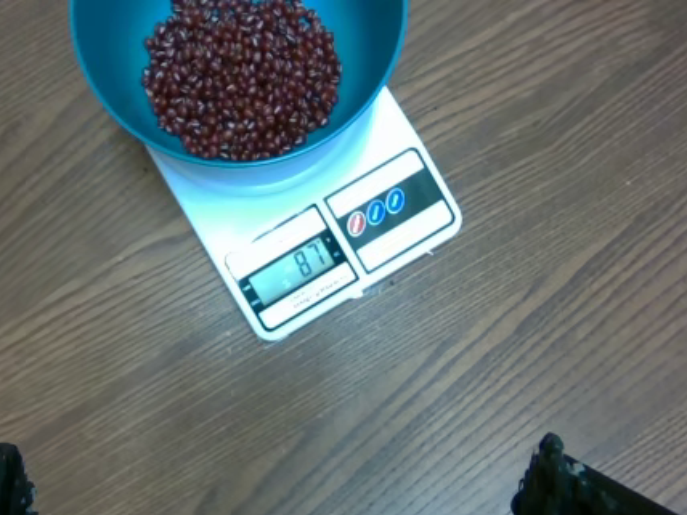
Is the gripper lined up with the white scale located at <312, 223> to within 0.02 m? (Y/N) N.
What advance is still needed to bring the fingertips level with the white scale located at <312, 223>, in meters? About 0.245 m.
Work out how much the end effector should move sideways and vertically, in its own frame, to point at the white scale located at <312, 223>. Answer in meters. 0.018 m to the right, then 0.036 m down.
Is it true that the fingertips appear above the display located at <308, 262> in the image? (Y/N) N.
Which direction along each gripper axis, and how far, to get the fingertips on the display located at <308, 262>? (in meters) 0.016 m to the right, then 0.058 m down, then 0.235 m forward.
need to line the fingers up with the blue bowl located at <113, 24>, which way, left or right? Left.
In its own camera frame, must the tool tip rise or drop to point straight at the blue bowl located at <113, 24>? Up.
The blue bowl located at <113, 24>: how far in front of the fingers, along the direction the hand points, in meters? About 0.253 m.
